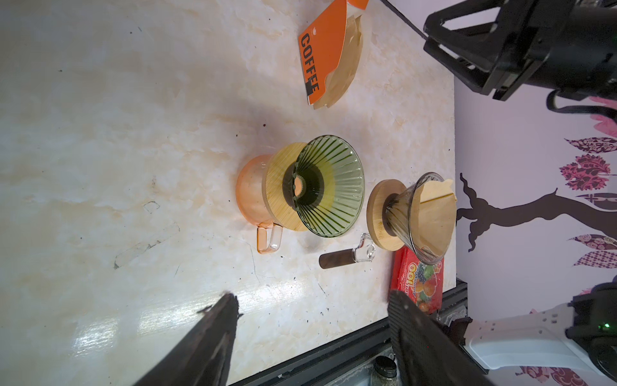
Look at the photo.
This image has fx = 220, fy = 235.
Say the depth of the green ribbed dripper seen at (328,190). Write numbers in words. twenty-seven centimetres
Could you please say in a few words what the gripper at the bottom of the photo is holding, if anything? Nothing, it's empty
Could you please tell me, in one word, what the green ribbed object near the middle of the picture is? Dripper
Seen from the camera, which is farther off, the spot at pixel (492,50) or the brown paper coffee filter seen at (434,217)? the brown paper coffee filter seen at (434,217)
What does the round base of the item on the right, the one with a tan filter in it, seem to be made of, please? It seems to be made of wood.
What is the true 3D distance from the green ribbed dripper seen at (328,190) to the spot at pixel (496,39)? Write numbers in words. twenty centimetres
